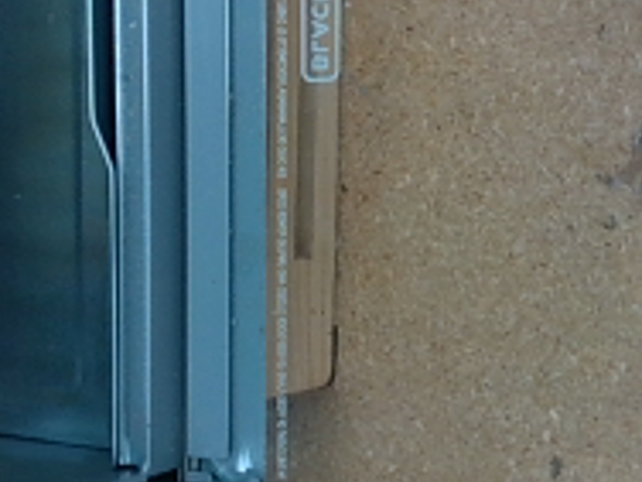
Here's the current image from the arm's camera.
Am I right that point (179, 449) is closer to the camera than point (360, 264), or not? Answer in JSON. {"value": true}
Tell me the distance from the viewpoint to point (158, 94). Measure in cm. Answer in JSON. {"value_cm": 29.4}
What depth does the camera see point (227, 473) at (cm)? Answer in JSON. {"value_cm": 29.8}
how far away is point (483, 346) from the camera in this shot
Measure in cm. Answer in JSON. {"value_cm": 32.9}
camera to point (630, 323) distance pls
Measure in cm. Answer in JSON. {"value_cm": 30.3}
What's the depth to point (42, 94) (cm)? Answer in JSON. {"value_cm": 33.1}
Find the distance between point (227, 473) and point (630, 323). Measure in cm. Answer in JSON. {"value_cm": 12.5}
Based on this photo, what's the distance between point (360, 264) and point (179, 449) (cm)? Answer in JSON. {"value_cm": 9.1}
